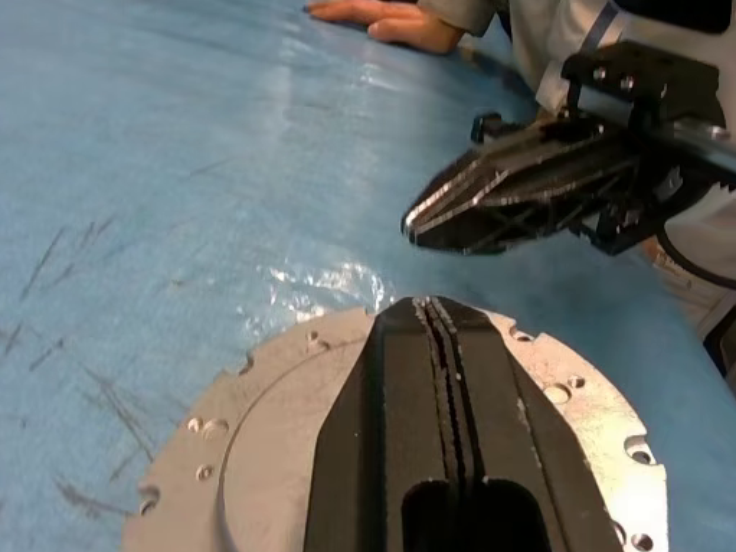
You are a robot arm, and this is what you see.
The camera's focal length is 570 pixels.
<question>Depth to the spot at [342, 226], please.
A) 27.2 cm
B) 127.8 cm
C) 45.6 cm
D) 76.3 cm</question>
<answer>A</answer>
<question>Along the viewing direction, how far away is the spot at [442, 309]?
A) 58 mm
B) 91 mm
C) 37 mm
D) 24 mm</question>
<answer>B</answer>
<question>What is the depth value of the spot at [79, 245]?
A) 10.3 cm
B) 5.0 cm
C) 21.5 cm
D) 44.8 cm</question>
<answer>C</answer>
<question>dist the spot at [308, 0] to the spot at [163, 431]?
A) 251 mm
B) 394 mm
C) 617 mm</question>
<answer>C</answer>
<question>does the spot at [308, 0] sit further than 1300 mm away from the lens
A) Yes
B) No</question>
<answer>B</answer>
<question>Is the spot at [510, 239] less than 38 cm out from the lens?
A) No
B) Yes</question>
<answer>B</answer>
